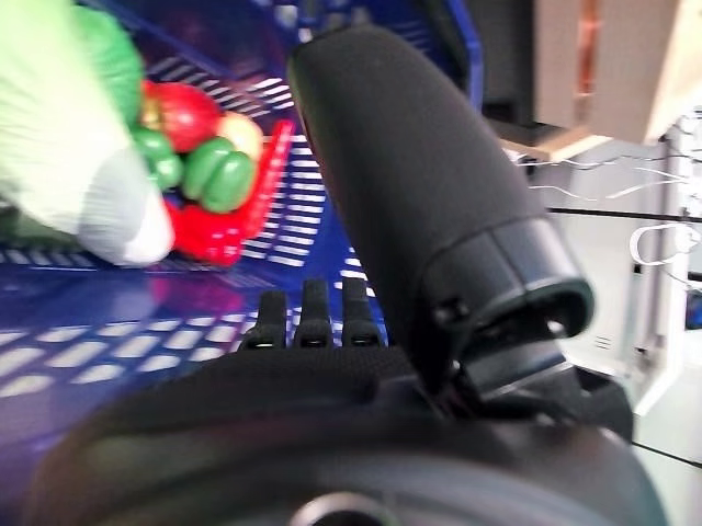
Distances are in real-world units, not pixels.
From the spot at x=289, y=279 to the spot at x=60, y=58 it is 0.262 m.
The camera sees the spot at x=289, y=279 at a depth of 0.383 m.
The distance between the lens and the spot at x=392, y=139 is 0.057 m.
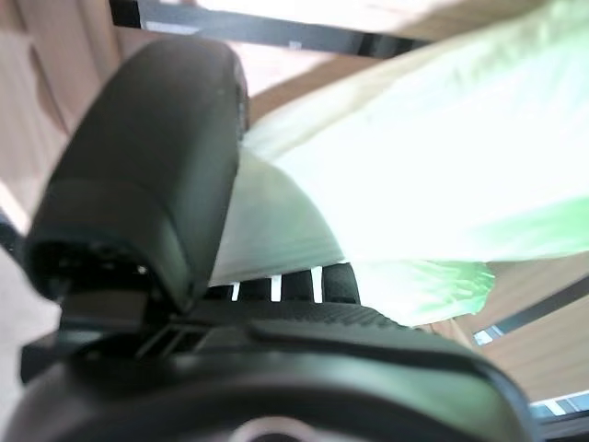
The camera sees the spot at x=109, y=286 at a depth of 0.054 m.
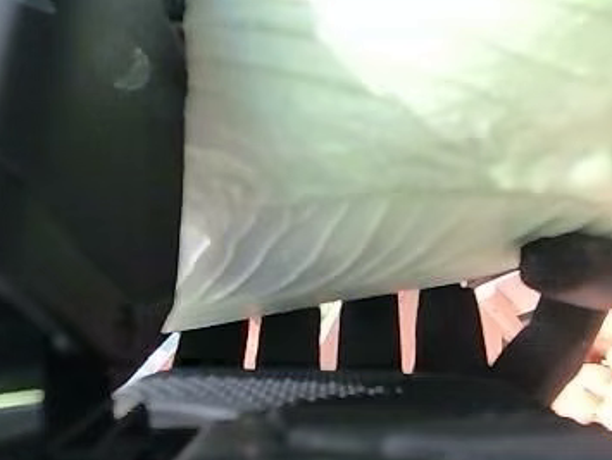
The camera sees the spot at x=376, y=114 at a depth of 0.080 m.
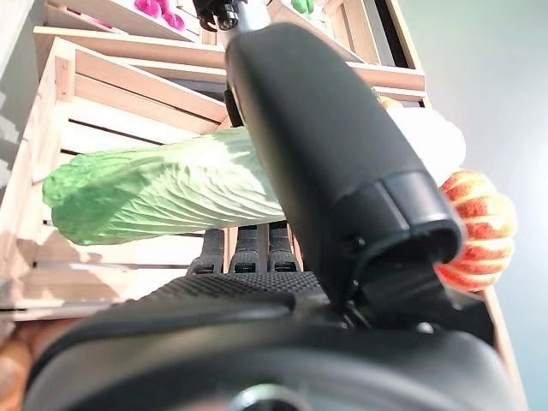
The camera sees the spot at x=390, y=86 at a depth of 0.627 m.
